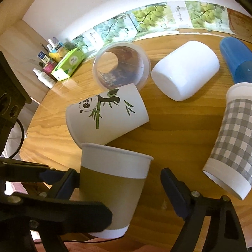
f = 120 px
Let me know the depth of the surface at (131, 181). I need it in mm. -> 85
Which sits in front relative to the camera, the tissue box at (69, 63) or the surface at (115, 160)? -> surface at (115, 160)
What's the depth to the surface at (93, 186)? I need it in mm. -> 81
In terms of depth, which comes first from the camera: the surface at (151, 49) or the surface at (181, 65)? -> surface at (181, 65)
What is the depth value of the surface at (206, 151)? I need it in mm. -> 109
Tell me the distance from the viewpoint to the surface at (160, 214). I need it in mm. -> 99
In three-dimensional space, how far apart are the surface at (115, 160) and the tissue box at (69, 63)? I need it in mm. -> 433
